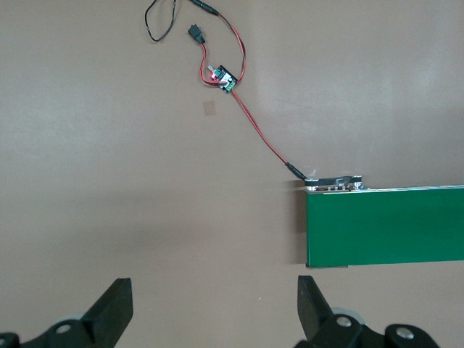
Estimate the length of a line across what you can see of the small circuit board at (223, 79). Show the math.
Physical size ≈ 6.7 cm
Endpoints: (209, 66), (233, 88)
Apparent size = √((233 - 209)² + (88 - 66)²) = 33 px
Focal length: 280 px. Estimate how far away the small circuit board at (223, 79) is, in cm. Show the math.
Depth = focal length · physical size / apparent size = 280 · 6.7 / 33 = 56.8 cm
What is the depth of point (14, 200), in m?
0.610
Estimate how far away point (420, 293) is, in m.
0.639
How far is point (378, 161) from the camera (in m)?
0.601
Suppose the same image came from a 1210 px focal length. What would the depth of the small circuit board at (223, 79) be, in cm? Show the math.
Depth = focal length · physical size / apparent size = 1210 · 6.7 / 33 = 245.7 cm
